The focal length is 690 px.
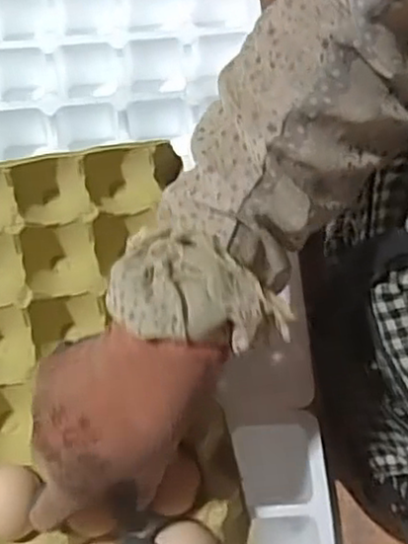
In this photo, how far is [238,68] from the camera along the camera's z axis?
358mm

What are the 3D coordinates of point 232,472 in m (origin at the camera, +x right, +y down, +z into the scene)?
(0.017, 0.128, 0.463)

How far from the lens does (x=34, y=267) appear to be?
1.585ft

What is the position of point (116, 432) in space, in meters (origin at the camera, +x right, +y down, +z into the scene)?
(-0.045, 0.079, 0.347)

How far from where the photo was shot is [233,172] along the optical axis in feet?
1.145

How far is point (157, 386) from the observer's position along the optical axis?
350 mm

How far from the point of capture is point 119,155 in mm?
482

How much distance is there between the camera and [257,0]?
0.627 meters

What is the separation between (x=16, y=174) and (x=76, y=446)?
20.9 centimetres

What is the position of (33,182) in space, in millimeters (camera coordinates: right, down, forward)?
(-124, -65, 485)

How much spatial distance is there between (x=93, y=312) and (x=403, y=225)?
8.34 inches

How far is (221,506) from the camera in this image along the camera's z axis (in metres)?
0.432

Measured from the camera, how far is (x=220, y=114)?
1.184ft

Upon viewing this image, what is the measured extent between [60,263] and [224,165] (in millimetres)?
183

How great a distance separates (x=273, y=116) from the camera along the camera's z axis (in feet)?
1.106
